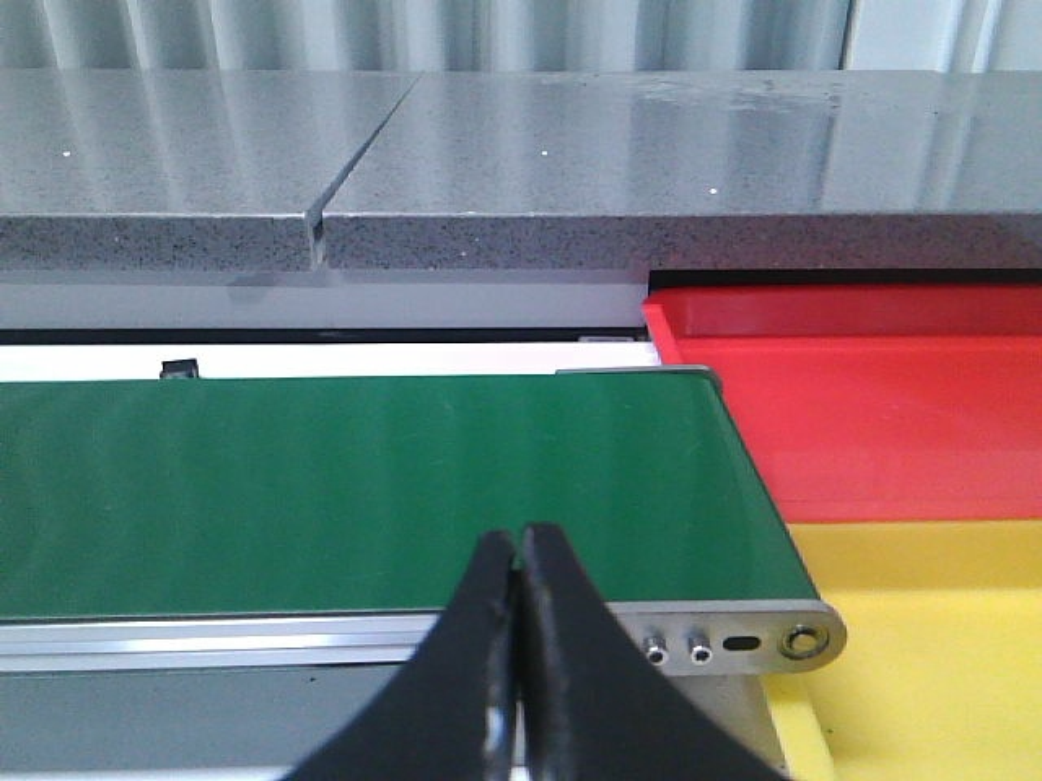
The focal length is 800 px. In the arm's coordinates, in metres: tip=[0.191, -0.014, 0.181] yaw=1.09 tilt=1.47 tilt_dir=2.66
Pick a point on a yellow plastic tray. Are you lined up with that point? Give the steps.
Yellow plastic tray: pixel (932, 695)
Where the gripper would land if lowered vertically: below the image
Offset right in the image ≈ 0.149 m
Offset up in the image ≈ 0.129 m
Image right, in the arm's axes = (cos(yaw), sin(yaw)) = (cos(1.09), sin(1.09)) = (0.462, 0.887)
Image up, in the arm's axes = (-sin(yaw), cos(yaw)) = (-0.887, 0.462)
Move = offset right × image right + offset up × image up = 0.149 × (0.462, 0.887) + 0.129 × (-0.887, 0.462) = (-0.046, 0.192) m
Goal = tip + move = (0.191, -0.014) + (-0.046, 0.192) = (0.145, 0.178) m
Length of the move = √((-0.046)² + 0.192²) = 0.197 m
Lined up (within 0.02 m)? 0.197 ≥ 0.02, so no
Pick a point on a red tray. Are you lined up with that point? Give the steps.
Red tray: pixel (884, 402)
Where the gripper would land if lowered vertically: below the image
Offset right in the image ≈ 0.215 m
Offset up in the image ≈ 0.340 m
Image right, in the arm's axes = (cos(yaw), sin(yaw)) = (cos(1.09), sin(1.09)) = (0.462, 0.887)
Image up, in the arm's axes = (-sin(yaw), cos(yaw)) = (-0.887, 0.462)
Move = offset right × image right + offset up × image up = 0.215 × (0.462, 0.887) + 0.340 × (-0.887, 0.462) = (-0.202, 0.348) m
Goal = tip + move = (0.191, -0.014) + (-0.202, 0.348) = (-0.011, 0.334) m
Length of the move = √((-0.202)² + 0.348²) = 0.402 m
Lined up (within 0.02 m)? 0.402 ≥ 0.02, so no
